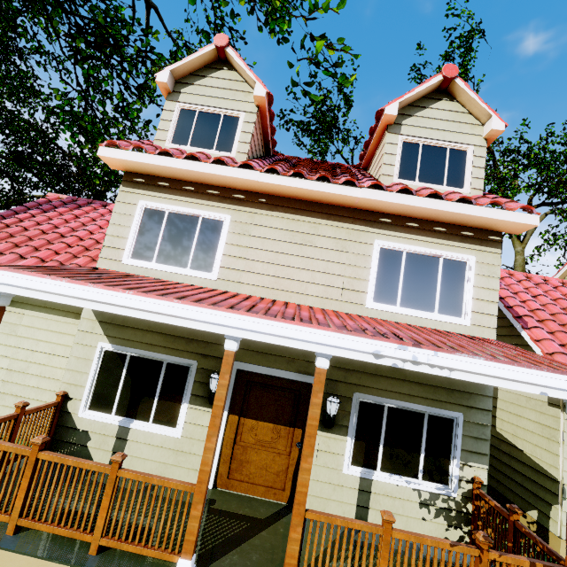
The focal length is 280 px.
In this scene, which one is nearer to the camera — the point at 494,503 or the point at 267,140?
the point at 494,503

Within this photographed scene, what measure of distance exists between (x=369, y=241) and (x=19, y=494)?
6466 mm

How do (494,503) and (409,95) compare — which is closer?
(494,503)

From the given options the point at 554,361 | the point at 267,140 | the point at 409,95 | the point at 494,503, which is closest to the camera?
the point at 554,361

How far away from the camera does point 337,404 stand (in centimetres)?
495

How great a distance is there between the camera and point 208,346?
216 inches

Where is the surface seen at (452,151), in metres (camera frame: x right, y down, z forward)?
(3.63, -2.83, 6.10)

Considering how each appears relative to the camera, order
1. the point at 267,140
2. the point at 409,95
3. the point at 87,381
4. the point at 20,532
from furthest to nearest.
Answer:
the point at 267,140, the point at 409,95, the point at 87,381, the point at 20,532

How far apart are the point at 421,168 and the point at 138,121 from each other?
13159mm

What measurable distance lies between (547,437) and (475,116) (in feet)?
23.5

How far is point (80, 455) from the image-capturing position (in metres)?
5.21

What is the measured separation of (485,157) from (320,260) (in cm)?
417

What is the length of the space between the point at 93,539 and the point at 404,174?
770 centimetres

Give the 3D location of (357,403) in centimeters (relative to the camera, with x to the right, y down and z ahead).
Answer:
(137, 223, 526)

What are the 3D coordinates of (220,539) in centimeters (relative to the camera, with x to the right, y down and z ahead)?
(-88, 355, 394)

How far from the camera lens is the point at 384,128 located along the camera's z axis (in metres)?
6.34

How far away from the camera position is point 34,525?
3408 mm

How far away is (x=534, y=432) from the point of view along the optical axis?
6.55 m

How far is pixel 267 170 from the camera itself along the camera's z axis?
595 cm

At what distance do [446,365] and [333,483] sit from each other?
127 inches

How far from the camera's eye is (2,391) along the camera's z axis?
6312 millimetres

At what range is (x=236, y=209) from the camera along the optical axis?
5941mm

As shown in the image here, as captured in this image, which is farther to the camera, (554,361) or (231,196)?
(231,196)
